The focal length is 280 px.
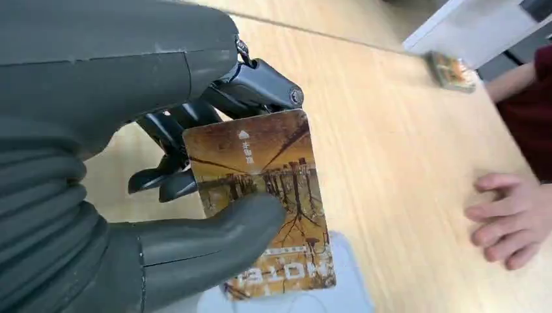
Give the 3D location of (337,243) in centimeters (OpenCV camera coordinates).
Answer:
(3.4, 5.1, 16.8)

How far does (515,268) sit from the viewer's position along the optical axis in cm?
27.6

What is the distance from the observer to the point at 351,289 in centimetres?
15.8

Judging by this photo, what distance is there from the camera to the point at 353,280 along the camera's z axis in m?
0.16

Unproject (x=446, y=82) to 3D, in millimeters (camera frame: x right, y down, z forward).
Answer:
(232, -106, 387)

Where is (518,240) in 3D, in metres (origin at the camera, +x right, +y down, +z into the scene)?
(0.238, 0.082, 0.276)

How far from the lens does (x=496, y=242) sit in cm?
27.9

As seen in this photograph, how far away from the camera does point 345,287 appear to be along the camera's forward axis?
157 millimetres

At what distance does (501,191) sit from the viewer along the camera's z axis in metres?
0.32

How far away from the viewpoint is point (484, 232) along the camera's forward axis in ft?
0.90

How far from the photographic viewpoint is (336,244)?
16.7 cm

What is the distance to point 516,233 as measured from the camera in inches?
10.98

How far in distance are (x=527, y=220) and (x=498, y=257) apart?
0.05 meters
